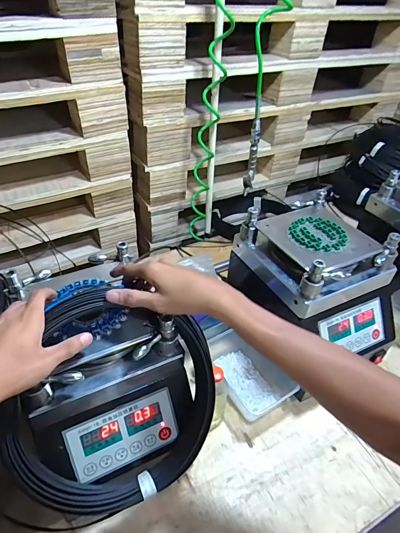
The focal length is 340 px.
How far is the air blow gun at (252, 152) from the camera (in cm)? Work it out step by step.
Endpoints: (259, 118), (246, 194)
True size ≈ 19.5 cm
Size in the image = √((259 − 246)² + (194 − 118)²) = 77 px
Depth = focal length × true size ÷ size in the image = 340 × 19.5 ÷ 77 = 86.1 cm
